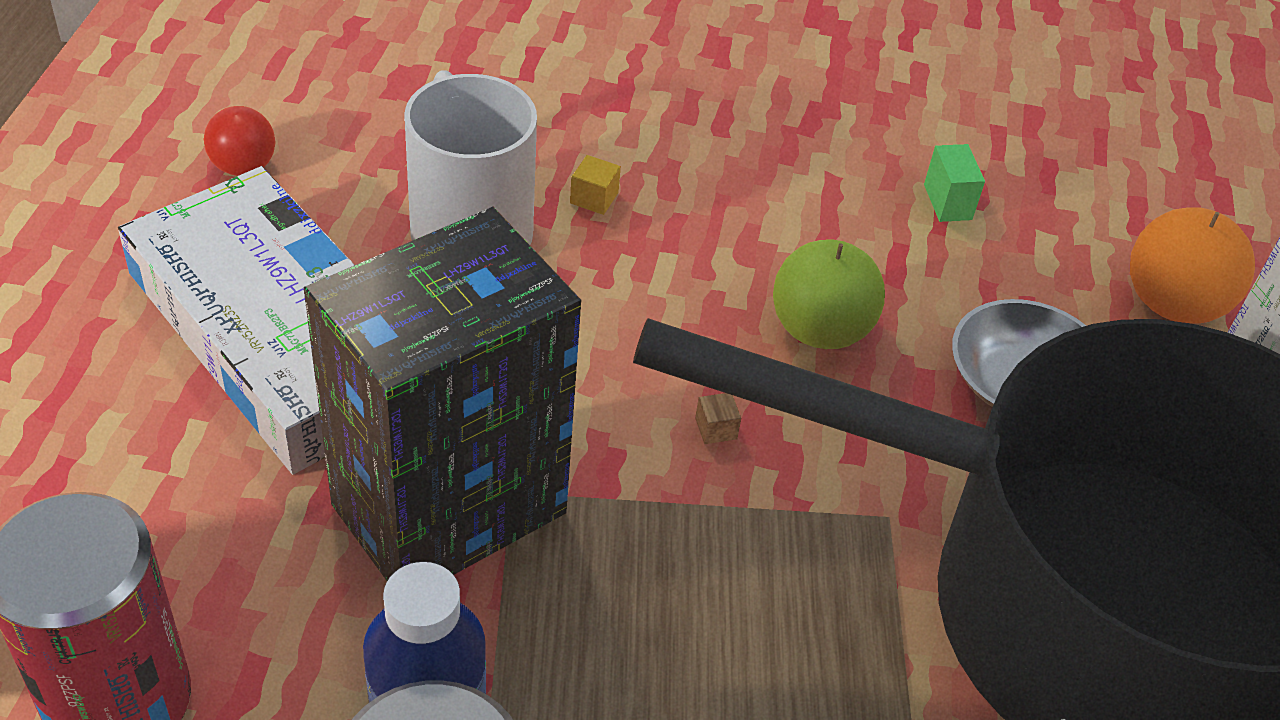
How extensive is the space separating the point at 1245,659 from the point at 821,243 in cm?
31.3

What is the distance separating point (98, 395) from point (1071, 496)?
531 mm

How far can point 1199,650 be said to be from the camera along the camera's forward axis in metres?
0.75

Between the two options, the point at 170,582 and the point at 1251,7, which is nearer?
the point at 170,582

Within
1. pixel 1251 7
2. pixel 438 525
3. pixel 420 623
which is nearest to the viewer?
pixel 420 623

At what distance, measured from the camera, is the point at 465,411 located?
664mm

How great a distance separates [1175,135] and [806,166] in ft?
0.88

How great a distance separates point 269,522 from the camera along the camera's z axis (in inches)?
30.18

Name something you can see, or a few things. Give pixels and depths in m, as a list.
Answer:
- bottle [423,633]: 0.590 m
- block [718,418]: 0.811 m

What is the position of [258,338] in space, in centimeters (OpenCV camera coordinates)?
(-20.3, -1.1, 79.7)

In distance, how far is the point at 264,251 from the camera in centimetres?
84.0

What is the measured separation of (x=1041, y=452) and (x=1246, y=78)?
0.44 metres

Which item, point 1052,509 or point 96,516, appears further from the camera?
point 1052,509

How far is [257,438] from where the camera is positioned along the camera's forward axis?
80.2 centimetres

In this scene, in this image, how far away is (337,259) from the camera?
84.1cm

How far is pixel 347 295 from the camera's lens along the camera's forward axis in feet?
2.14

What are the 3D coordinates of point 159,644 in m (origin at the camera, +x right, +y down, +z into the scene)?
(-0.205, 0.121, 0.638)

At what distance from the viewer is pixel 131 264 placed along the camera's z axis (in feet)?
2.82
